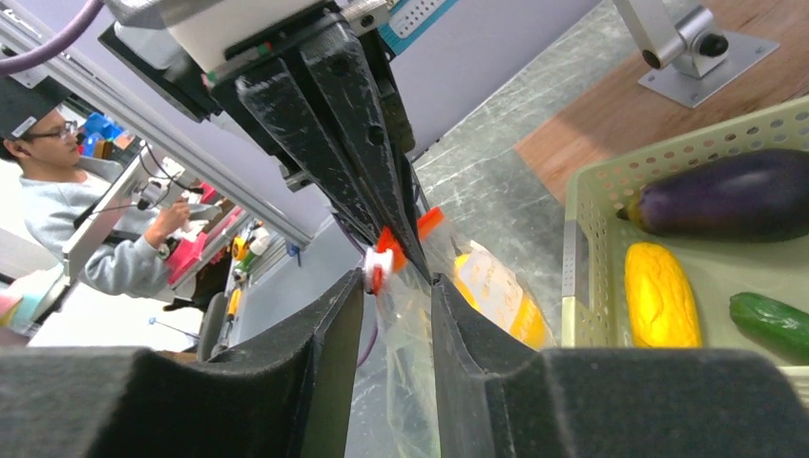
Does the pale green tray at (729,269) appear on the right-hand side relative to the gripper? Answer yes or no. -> yes
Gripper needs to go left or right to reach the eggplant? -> right
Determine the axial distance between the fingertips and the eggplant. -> 0.139m
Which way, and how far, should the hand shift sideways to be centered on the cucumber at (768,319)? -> 0.253m right
